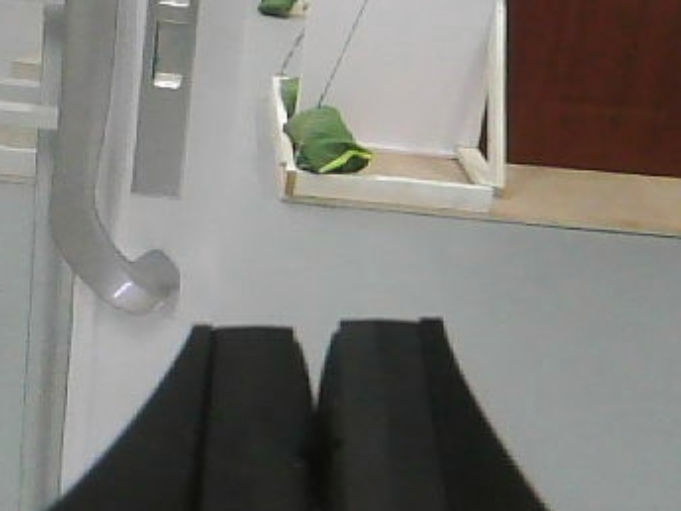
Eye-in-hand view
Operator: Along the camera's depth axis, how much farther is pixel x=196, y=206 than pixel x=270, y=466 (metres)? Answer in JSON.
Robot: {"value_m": 0.439}
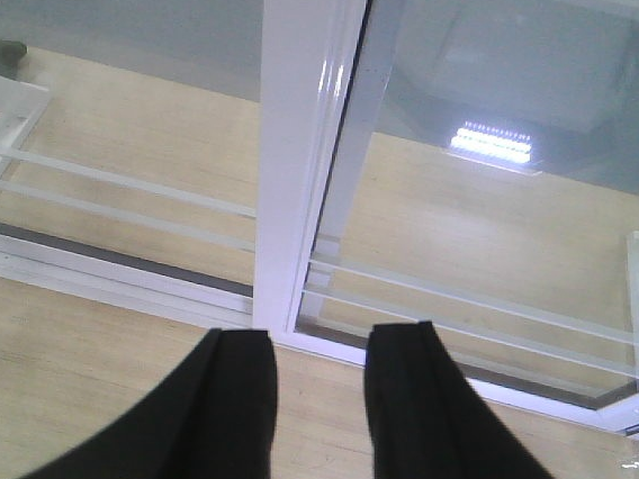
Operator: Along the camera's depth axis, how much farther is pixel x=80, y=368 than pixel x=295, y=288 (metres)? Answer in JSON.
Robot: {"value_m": 0.153}
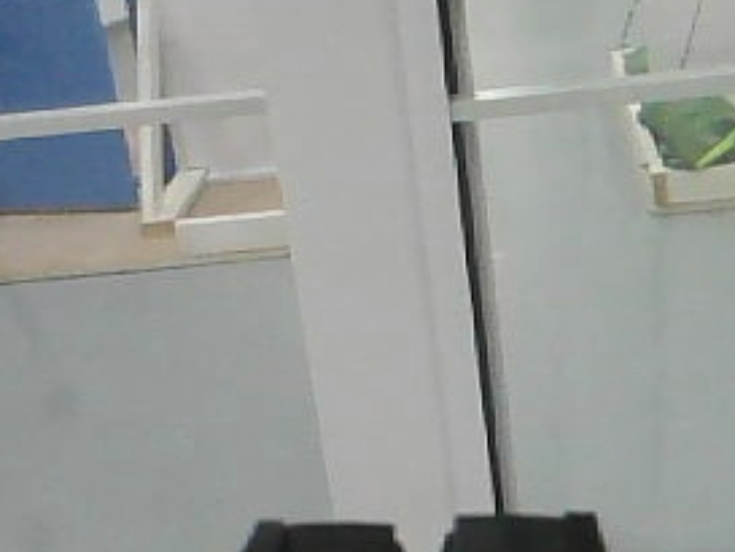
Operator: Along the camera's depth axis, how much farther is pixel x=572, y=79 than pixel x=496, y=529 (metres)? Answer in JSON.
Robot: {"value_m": 0.453}
